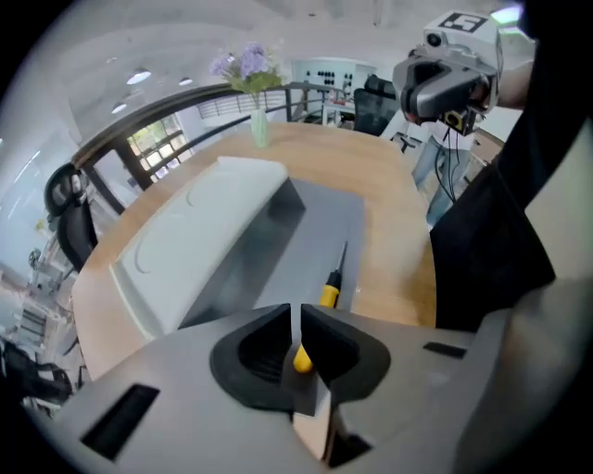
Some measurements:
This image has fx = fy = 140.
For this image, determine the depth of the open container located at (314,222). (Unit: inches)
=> 8.7 inches
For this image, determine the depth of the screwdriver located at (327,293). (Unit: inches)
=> 5.7 inches
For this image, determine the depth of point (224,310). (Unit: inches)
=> 5.7 inches
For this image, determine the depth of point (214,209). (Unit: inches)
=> 6.0 inches
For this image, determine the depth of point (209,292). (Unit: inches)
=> 5.1 inches
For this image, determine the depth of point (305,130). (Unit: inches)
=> 21.6 inches
